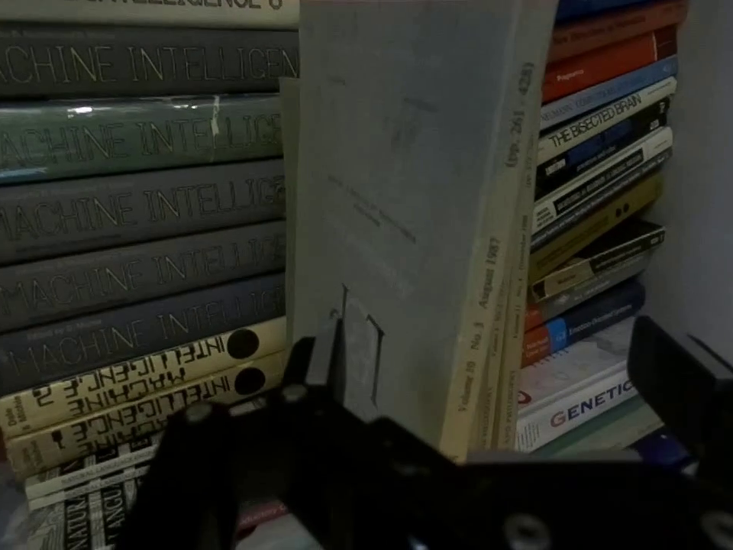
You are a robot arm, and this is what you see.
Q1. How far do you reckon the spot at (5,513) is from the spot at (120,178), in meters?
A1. 0.224 m

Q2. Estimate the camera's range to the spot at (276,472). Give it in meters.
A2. 0.114 m

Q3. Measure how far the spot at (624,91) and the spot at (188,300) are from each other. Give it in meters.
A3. 0.461 m

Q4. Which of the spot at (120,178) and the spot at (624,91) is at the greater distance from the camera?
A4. the spot at (624,91)

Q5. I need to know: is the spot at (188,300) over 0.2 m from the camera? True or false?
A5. true

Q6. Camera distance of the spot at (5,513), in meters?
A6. 0.362 m

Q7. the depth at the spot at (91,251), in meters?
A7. 0.343 m

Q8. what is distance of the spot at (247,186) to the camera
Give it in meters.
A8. 0.373 m

